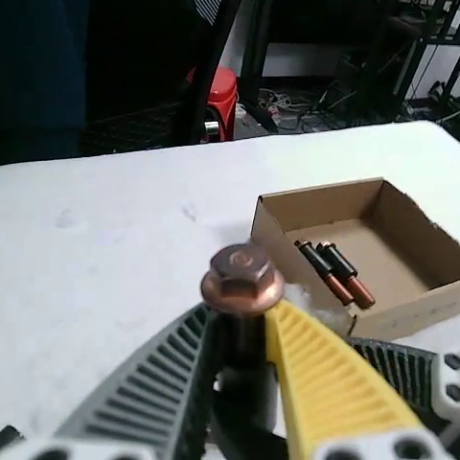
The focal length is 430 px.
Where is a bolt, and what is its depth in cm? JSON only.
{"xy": [238, 279], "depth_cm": 10.7}
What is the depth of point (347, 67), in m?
2.34
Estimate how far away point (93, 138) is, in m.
0.66
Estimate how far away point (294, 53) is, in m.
2.43
